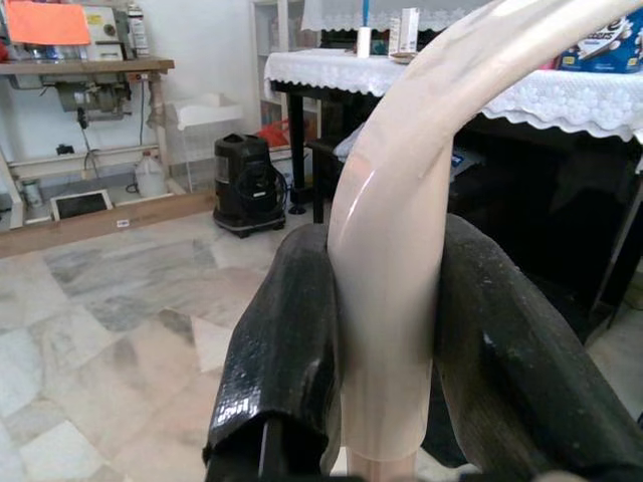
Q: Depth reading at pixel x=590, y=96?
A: It's 82.8 cm away.
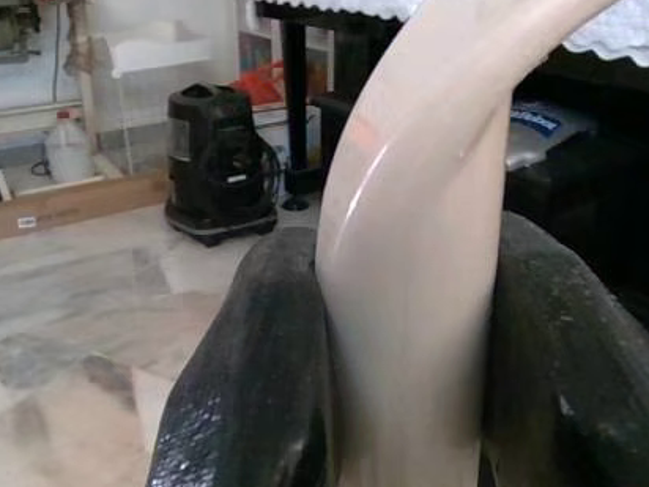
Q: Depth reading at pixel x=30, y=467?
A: It's 104.8 cm away.
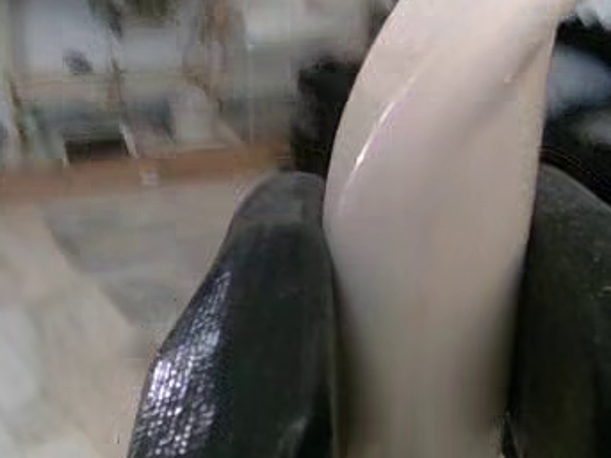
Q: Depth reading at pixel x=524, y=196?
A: It's 7.0 cm away.
